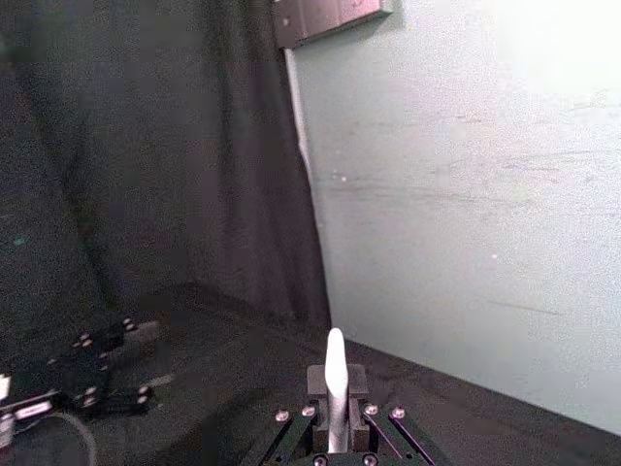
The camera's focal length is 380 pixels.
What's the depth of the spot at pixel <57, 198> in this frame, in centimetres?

69.0 centimetres

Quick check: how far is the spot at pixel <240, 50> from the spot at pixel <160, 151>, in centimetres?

27.2 centimetres

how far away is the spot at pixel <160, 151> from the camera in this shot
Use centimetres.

78.7 centimetres

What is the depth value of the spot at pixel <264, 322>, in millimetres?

633 millimetres

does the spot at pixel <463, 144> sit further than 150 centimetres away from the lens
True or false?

False

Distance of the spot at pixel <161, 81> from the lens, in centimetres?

75.6 centimetres

